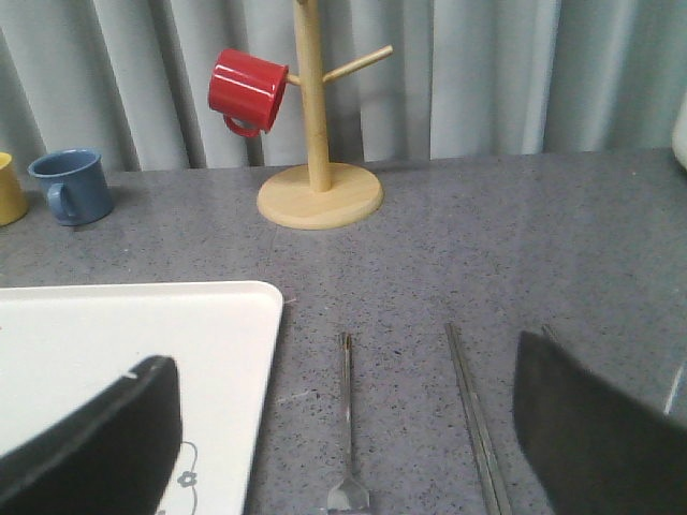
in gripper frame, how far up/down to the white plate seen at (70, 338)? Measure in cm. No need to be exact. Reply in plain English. It's 16 centimetres down in the gripper's frame.
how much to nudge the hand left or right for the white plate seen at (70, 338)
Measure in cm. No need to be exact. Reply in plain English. Roughly 23 centimetres left.
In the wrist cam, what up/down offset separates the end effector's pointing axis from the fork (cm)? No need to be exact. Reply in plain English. I'd say 18 centimetres down.
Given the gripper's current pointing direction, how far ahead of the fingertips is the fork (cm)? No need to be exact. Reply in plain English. About 14 centimetres, forward only.
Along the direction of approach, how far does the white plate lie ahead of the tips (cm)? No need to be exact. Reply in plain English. Still 29 centimetres.
